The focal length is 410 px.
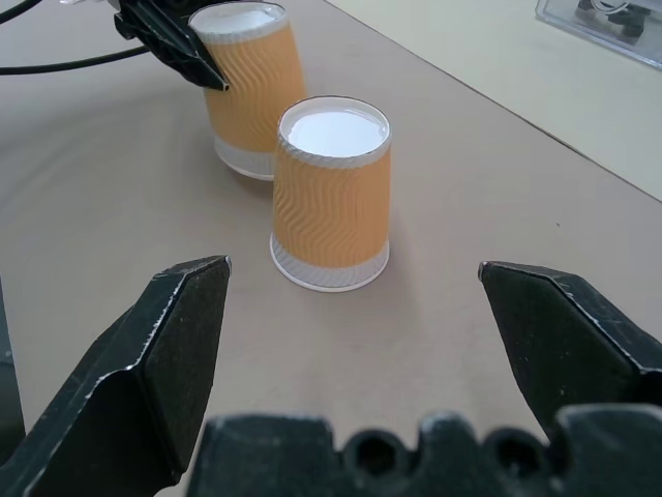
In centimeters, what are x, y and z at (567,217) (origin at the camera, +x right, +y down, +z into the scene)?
(16.6, -1.9, 28.1)

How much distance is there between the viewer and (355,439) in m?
0.073

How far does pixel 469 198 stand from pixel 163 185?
215mm

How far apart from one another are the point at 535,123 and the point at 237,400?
1.100 feet

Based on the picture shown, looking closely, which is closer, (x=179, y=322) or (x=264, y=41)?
(x=179, y=322)

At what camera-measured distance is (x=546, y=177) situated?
31.0 cm

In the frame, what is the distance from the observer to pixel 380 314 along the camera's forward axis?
0.738 feet

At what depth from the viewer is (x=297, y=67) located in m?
0.245

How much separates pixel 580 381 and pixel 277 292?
0.178m

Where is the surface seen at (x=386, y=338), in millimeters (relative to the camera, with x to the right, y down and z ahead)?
(31, 49, 216)

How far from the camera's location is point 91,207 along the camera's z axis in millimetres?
271

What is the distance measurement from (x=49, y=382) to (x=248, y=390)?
3.75 inches

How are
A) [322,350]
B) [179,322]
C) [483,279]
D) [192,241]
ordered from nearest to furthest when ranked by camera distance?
[179,322] → [483,279] → [322,350] → [192,241]

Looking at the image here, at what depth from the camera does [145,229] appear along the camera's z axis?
0.260 m

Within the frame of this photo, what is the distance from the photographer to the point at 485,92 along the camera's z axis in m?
0.394

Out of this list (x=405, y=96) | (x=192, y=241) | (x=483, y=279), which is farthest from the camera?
(x=405, y=96)

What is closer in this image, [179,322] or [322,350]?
[179,322]

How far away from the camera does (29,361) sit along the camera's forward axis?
0.198m

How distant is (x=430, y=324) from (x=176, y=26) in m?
0.212

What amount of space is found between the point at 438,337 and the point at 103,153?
27.4 centimetres

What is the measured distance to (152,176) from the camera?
0.294 meters

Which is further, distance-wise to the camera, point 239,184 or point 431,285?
point 239,184

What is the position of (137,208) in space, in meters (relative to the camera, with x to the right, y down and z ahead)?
(-0.127, -0.024, 0.272)
